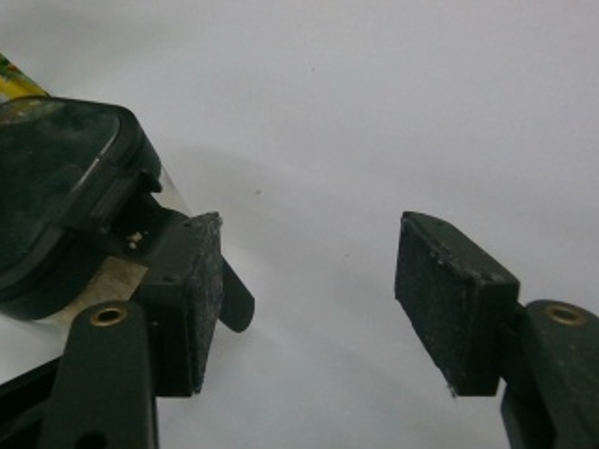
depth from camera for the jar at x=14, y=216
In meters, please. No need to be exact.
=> 0.11
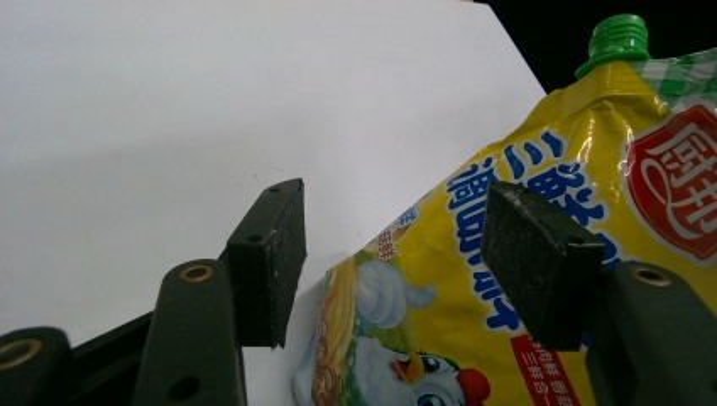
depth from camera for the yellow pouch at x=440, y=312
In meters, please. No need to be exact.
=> 0.13
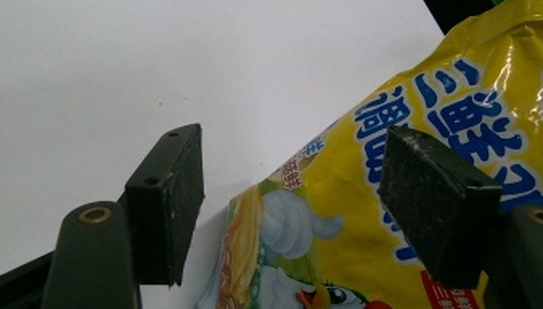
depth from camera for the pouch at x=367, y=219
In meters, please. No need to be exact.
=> 0.12
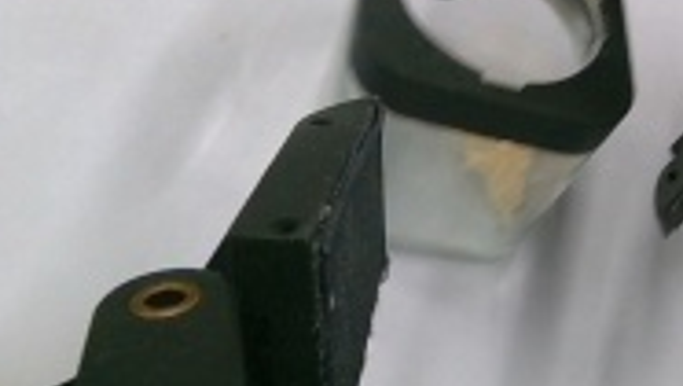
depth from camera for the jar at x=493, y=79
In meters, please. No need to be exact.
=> 0.19
